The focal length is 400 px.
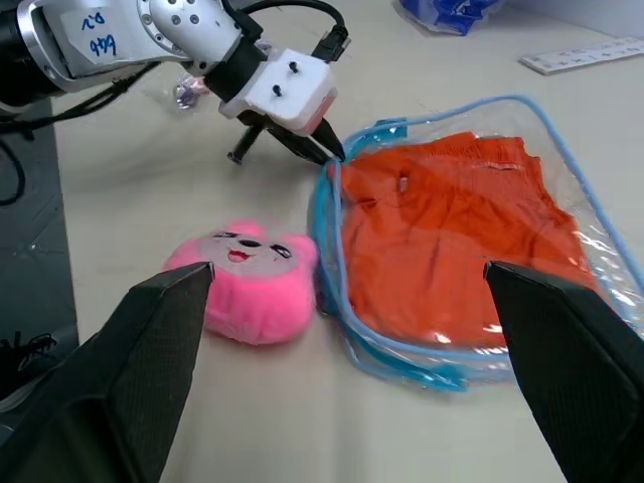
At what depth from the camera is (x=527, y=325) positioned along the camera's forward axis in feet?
0.272

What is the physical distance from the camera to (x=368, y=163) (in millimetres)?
355

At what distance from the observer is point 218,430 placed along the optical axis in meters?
0.215

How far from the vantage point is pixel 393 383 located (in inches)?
9.19

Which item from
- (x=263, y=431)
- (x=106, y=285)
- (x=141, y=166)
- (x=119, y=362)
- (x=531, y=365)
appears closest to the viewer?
(x=119, y=362)

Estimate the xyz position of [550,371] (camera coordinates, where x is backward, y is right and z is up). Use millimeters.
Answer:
(-74, 44, -25)

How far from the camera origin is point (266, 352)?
247 mm

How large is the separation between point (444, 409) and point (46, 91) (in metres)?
0.321

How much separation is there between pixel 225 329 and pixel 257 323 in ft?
0.083

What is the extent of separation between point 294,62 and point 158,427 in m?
0.242

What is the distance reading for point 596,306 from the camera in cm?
7.1

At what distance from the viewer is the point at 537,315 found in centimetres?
7.9

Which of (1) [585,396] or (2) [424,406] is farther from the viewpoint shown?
(2) [424,406]

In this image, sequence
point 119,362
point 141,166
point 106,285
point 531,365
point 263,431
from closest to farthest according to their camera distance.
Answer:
1. point 119,362
2. point 531,365
3. point 263,431
4. point 106,285
5. point 141,166

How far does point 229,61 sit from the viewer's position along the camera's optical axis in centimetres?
27.4

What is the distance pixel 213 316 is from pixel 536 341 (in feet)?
0.611

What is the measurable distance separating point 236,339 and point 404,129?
10.86 inches

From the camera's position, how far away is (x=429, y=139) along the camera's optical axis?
413 mm

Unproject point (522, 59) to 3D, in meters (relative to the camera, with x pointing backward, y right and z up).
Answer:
(-0.575, 0.299, 0.261)

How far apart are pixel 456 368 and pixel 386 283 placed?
66mm

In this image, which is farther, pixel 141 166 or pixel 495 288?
pixel 141 166

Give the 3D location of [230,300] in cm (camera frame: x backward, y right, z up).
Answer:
(-22.3, -4.8, -3.4)
